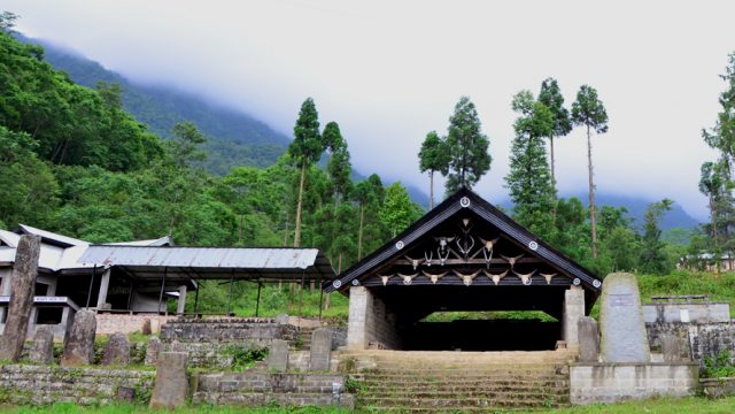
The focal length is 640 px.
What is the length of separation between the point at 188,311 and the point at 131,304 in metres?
7.29

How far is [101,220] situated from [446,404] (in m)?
31.9

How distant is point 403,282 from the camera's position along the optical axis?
19.2m

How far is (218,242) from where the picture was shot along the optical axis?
49469 mm

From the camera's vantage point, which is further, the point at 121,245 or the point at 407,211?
the point at 407,211

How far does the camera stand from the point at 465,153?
4434 centimetres

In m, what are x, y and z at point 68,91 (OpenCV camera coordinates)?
(-27.12, -10.46, 57.72)

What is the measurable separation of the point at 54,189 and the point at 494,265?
34.1m

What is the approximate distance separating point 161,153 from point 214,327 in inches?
2002

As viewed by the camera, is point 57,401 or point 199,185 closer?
point 57,401

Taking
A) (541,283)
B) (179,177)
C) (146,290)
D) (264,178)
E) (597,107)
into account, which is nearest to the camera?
(541,283)

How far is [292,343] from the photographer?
70.1 feet

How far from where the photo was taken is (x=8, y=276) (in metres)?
29.7

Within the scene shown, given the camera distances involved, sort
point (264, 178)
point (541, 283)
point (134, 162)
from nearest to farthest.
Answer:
point (541, 283)
point (134, 162)
point (264, 178)

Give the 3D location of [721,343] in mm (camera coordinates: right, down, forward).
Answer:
(12205, 4688, 21938)

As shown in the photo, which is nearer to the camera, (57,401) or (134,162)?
(57,401)

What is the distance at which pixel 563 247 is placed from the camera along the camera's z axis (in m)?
36.8

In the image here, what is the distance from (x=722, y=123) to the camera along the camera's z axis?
3247 cm

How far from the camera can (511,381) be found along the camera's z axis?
15.2 meters

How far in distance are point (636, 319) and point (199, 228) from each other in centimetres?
3758

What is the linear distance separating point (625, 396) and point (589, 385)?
779 mm

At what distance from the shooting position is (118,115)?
65188 millimetres

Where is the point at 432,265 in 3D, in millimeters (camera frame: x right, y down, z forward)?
(1979, 1769, 19422)
